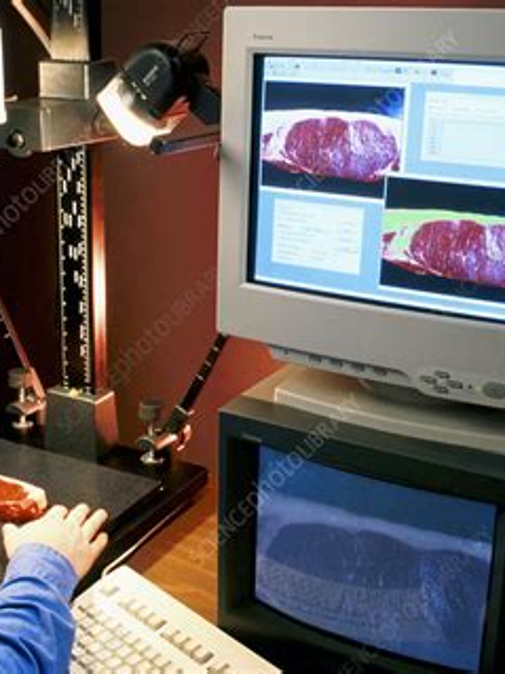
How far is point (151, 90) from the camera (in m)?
1.354
